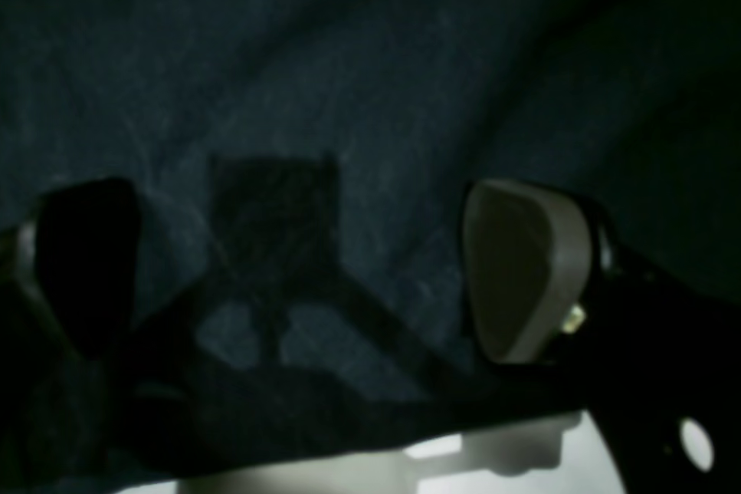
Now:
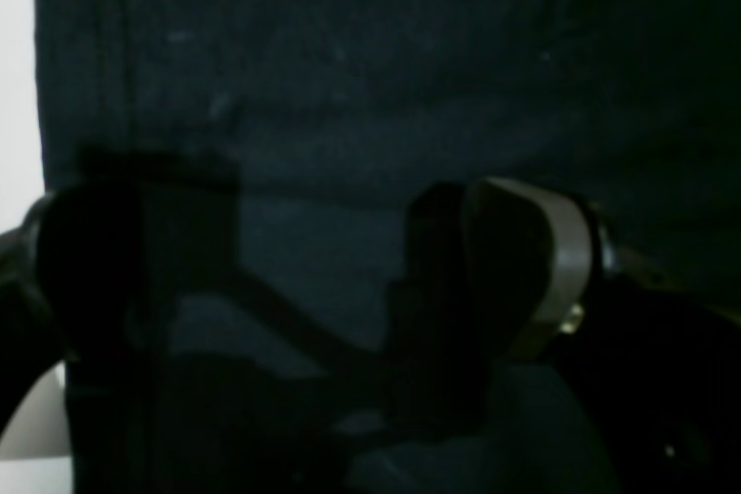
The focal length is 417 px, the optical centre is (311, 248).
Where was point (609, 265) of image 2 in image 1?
on the gripper
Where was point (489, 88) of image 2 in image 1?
[298, 442]
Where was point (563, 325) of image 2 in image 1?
on the gripper
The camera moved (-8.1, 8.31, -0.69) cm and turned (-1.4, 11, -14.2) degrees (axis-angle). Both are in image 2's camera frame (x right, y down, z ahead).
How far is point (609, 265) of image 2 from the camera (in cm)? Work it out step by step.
Match in image 1: it moves with the camera, so can't triangulate
Depth by eye: about 6.0 cm
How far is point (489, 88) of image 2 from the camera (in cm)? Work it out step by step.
Match in image 1: (298, 442)
Lens distortion: small
Corrected for the turn = (298, 442) rotated by (1.4, -11, 14.2) degrees = (170, 417)
Parallax in y = 417 - 88 = 329 px
Pixels from centre = 417 - 248 = 169 px
Depth = (focal length * move down - pixels from centre * move ahead) / parallax = (417 * 8.31 - 169 * (-0.69)) / 329 = (3465.27 - (-116.61)) / 329 = 3581.88 / 329 = 10.9 cm
